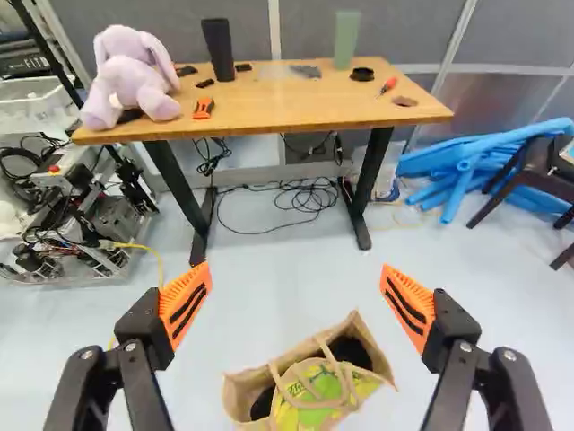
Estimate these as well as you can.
**Can you tell me whether the spot at (274,236) or the bag at (309,382) is closer to the camera?**
the bag at (309,382)

**Can you tell me whether the spot at (282,13) or the purple plush toy at (130,76) is closer to the camera?**
the purple plush toy at (130,76)

**Can you tell me whether the black cup at (218,49) or the green cup at (346,39) is closer to the camera?**
the black cup

**Can you tell me whether the spot at (375,176) or the spot at (449,410) is closer to the camera?**
the spot at (449,410)

**Can you tell me whether the spot at (74,237) or the spot at (331,176) is closer to the camera?**
the spot at (74,237)

